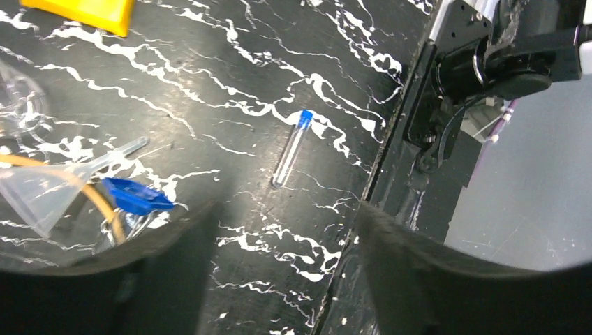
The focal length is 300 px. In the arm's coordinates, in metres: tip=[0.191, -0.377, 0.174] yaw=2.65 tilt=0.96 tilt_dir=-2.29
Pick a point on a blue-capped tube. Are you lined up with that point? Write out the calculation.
Blue-capped tube: at (290, 151)
Where the gripper would land if lowered vertically: (238, 194)
Gap right in the image ≈ 0.053 m
Gap up in the image ≈ 0.044 m
Image right, in the arm's axes = (cos(yaw), sin(yaw)) = (cos(2.65), sin(2.65)) = (-0.882, 0.472)
Image up, in the arm's axes = (-sin(yaw), cos(yaw)) = (-0.472, -0.882)
Move = gap right * image right + gap up * image up = 0.053 * (-0.882, 0.472) + 0.044 * (-0.472, -0.882) = (-0.068, -0.014) m
Target = tip + move = (0.191, -0.377) + (-0.068, -0.014) = (0.123, -0.391) m
Length of the move = sqrt((-0.068)^2 + (-0.014)^2) = 0.069 m
Lined up (within 0.02 m)? 0.069 >= 0.02, so no
